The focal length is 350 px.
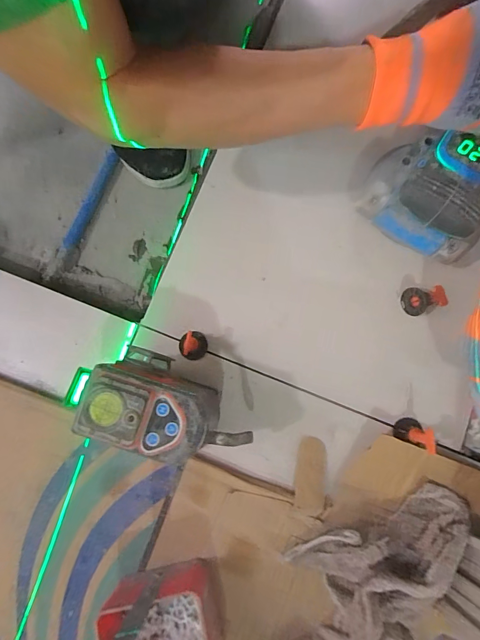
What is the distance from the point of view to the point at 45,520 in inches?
14.79

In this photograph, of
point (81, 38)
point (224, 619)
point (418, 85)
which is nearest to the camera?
point (81, 38)

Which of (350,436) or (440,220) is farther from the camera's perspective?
(350,436)

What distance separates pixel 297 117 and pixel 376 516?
0.40 metres

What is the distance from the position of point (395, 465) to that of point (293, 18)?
573 millimetres

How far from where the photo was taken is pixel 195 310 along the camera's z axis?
0.42 metres

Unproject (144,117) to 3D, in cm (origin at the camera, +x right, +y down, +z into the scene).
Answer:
(-6.7, -14.3, 24.7)

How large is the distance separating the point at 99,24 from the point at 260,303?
0.29 m

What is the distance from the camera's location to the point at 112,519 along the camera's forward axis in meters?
0.38

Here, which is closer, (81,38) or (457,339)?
(81,38)

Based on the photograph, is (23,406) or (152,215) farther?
(152,215)

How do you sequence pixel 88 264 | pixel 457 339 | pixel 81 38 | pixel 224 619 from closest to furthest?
pixel 81 38 → pixel 224 619 → pixel 457 339 → pixel 88 264

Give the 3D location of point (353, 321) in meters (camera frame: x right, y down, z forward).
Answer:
(0.140, 0.001, 0.431)

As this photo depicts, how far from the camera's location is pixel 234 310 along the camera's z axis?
0.42 m

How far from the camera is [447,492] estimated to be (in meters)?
0.38

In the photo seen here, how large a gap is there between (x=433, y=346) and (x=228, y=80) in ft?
1.15

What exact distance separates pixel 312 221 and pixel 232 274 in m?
0.12

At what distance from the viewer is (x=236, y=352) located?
413mm

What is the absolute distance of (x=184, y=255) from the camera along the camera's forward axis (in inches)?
16.82

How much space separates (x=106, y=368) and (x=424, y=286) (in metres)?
0.37

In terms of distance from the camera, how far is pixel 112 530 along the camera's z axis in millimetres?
377

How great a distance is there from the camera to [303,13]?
0.47m

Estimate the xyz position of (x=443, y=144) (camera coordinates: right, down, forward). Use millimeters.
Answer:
(194, -167, 335)
